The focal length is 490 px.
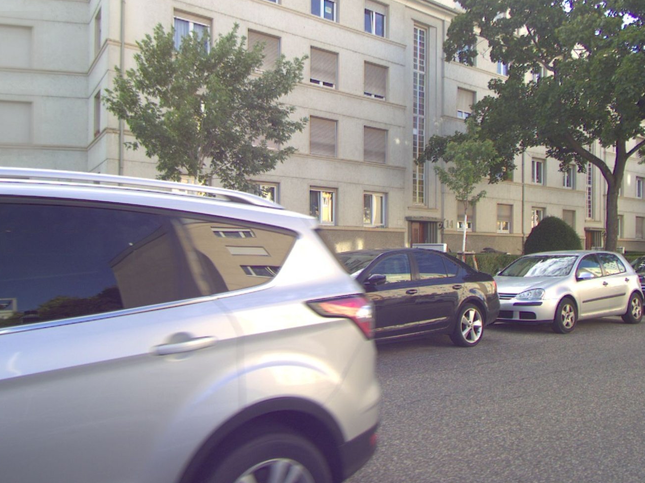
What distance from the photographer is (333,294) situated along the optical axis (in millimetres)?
2322

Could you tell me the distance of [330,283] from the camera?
2.31m

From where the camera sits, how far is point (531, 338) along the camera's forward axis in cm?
785

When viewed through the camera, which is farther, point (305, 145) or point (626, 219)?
point (626, 219)

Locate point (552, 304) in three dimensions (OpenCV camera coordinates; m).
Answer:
(4.00, 1.06, 9.02)

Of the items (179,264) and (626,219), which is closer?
(179,264)

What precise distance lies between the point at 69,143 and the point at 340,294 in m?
20.4

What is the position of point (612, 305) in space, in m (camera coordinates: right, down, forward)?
(5.72, 1.23, 10.31)

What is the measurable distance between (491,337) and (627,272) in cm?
450

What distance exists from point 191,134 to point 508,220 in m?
25.5

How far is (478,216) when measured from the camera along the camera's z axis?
29.1m

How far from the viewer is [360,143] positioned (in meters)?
23.8

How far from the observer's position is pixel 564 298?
9.31 metres

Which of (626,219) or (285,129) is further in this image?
(626,219)

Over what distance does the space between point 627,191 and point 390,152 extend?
2536cm

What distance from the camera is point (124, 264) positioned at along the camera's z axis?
194cm

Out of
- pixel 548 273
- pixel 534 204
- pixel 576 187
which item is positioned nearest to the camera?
pixel 548 273

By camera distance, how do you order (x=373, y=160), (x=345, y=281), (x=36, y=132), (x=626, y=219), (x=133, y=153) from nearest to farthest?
(x=345, y=281) → (x=133, y=153) → (x=36, y=132) → (x=373, y=160) → (x=626, y=219)

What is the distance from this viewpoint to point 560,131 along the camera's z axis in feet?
66.8

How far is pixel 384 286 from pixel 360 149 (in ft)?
71.3

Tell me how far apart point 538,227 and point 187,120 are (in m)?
20.4

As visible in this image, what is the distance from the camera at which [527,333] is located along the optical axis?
8.41 m

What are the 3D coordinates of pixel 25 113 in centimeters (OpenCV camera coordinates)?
(-1218, -505, 1899)
